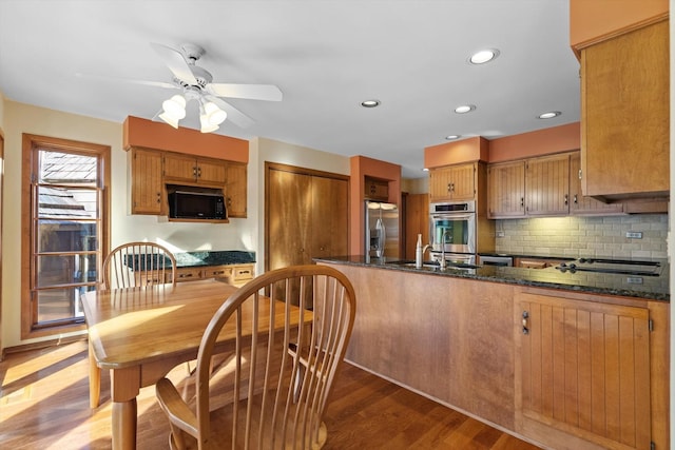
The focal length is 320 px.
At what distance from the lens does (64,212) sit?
3287 millimetres

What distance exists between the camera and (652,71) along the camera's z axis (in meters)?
1.42

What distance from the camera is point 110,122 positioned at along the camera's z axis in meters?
3.46

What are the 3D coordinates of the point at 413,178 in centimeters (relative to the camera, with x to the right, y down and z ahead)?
(171, -104, 714)

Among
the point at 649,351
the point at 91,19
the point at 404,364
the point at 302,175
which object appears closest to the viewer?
the point at 649,351

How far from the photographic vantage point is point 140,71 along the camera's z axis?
2389mm

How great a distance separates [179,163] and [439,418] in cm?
354

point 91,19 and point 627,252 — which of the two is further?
point 627,252

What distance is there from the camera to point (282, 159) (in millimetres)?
4387

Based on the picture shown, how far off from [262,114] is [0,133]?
223 centimetres

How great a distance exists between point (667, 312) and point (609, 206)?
2.72 meters

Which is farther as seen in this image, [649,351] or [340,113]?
[340,113]

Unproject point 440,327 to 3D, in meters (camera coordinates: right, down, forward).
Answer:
(0.69, 0.68, 2.14)

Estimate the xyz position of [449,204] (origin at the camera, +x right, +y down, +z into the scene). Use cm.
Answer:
(158, -28, 448)

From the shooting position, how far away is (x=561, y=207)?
380 centimetres

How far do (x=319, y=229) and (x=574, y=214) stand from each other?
323 centimetres

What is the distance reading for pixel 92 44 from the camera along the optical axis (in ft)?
6.73

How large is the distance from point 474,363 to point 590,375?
1.91ft

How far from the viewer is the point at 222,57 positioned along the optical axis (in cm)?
220

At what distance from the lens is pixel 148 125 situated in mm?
3424

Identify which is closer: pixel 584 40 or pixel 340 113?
pixel 584 40

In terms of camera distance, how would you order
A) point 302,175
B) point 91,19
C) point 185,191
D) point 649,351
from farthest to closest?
point 302,175 → point 185,191 → point 91,19 → point 649,351

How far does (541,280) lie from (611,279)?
0.40 meters
